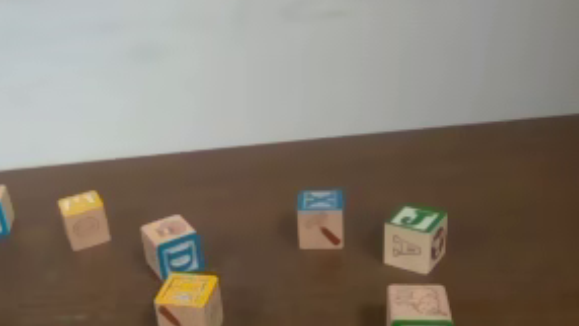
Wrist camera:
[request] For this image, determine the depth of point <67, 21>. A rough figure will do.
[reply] 57 centimeters
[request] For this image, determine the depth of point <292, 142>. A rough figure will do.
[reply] 63 centimeters
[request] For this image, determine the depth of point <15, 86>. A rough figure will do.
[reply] 59 centimeters
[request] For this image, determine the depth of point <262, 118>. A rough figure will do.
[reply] 63 centimeters
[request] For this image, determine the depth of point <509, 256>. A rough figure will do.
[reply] 44 centimeters
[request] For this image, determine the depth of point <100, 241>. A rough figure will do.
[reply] 48 centimeters
